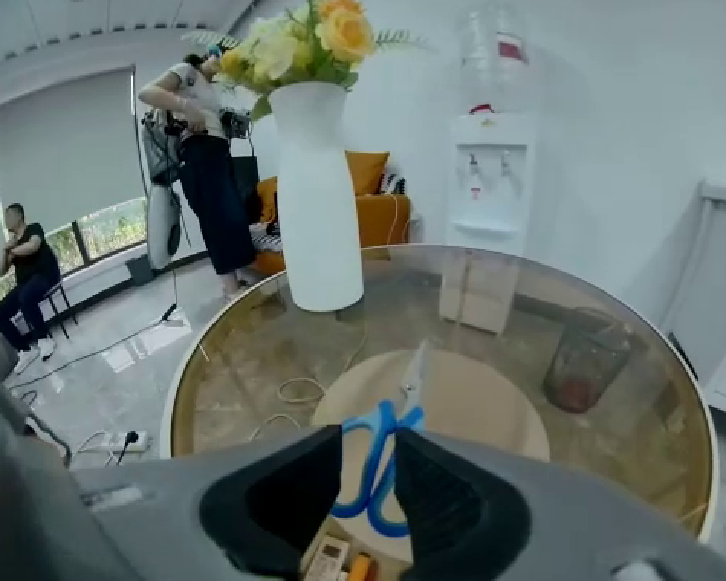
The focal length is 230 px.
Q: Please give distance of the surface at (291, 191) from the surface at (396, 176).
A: 1215 millimetres
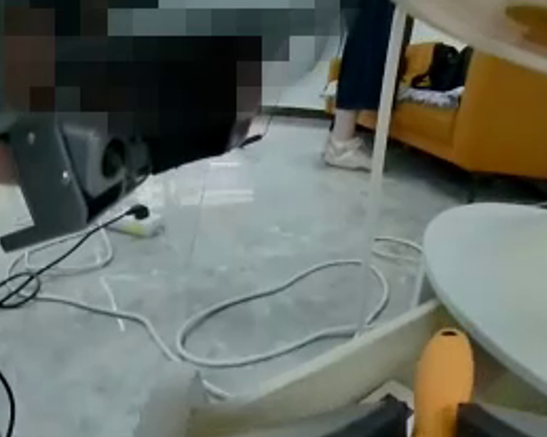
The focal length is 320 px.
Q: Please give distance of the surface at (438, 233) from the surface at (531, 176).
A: 950 millimetres
